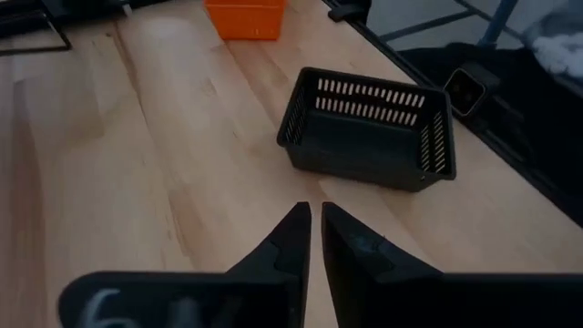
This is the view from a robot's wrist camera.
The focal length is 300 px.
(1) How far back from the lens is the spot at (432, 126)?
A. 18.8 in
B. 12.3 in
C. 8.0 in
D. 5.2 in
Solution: B
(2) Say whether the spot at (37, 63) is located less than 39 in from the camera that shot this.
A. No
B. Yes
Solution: B
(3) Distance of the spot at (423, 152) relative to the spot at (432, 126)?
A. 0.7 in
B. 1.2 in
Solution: B
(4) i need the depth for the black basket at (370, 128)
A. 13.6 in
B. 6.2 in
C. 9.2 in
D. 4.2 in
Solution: A
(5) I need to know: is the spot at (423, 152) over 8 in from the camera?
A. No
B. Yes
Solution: B
